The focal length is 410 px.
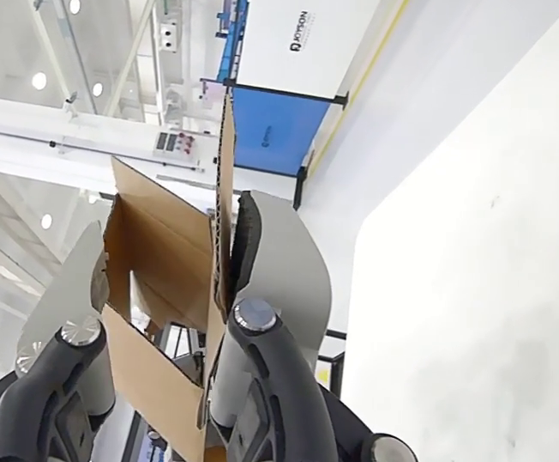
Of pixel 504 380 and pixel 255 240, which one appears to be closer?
pixel 255 240

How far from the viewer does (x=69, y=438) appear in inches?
2.82

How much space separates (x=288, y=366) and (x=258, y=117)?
3.744 metres

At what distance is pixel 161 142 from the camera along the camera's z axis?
349.3cm

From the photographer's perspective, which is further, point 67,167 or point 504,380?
point 67,167

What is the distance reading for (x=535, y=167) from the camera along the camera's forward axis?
40.7 cm

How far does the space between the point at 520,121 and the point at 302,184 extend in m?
3.823

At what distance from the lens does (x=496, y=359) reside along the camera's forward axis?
1.342 feet

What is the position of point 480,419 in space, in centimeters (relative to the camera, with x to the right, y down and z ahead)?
(17.8, 16.9, 41.3)

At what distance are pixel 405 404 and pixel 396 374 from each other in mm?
44

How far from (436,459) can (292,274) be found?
1.464 feet

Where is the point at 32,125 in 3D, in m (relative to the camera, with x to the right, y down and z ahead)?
(-1.988, -0.854, 2.950)

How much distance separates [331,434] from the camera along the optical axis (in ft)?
0.240

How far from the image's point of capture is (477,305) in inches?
17.78

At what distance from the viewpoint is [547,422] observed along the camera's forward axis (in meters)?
0.340

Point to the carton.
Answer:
(155, 260)

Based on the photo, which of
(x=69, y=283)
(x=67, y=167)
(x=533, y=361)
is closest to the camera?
(x=69, y=283)

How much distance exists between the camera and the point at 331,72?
3.362 meters
